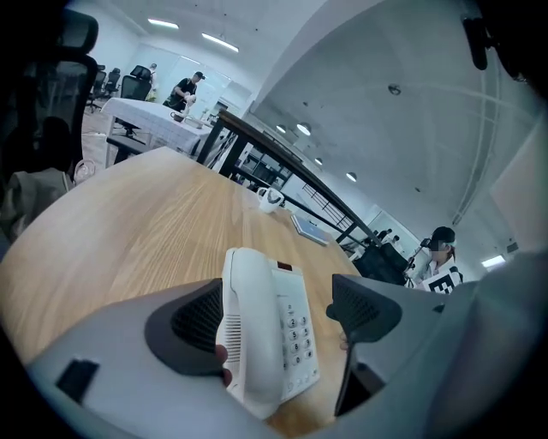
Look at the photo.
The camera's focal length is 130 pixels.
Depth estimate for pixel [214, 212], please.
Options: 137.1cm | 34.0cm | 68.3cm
34.0cm

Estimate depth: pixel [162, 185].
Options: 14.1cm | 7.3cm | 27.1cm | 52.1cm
27.1cm

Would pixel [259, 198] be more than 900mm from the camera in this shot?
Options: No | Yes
No

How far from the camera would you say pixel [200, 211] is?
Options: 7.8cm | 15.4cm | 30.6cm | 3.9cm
30.6cm

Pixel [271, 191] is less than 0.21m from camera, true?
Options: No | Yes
No

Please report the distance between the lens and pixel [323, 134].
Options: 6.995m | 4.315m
4.315m

